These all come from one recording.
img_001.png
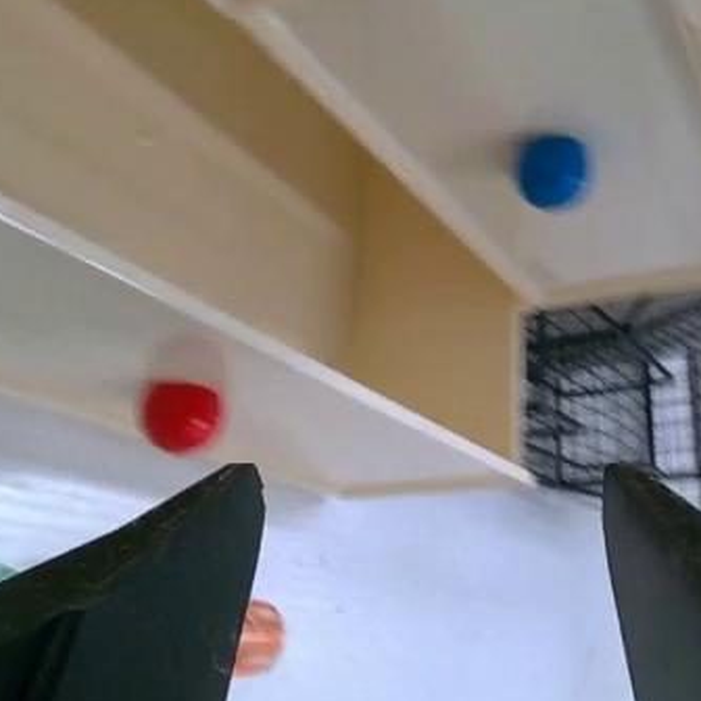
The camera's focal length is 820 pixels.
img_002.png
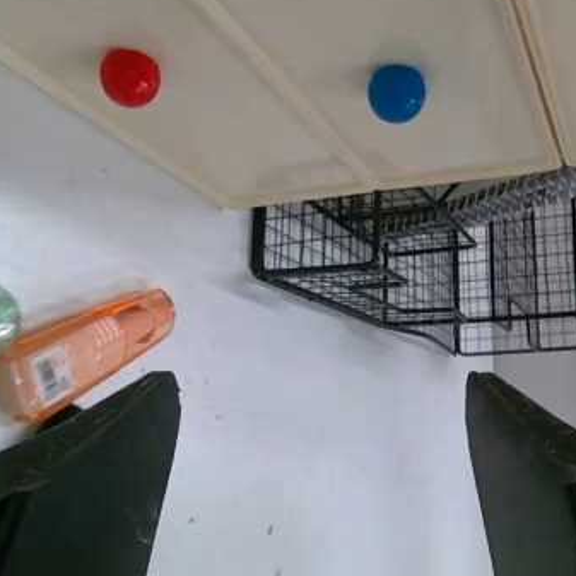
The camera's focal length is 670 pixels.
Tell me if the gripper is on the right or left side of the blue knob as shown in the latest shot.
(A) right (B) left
(B) left
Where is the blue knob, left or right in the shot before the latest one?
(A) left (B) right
(B) right
